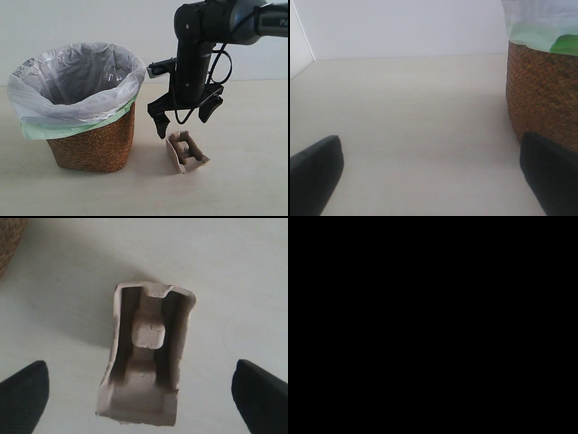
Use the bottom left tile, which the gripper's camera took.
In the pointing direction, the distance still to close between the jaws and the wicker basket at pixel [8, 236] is 0.076 metres.
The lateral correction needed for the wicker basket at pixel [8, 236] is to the left.
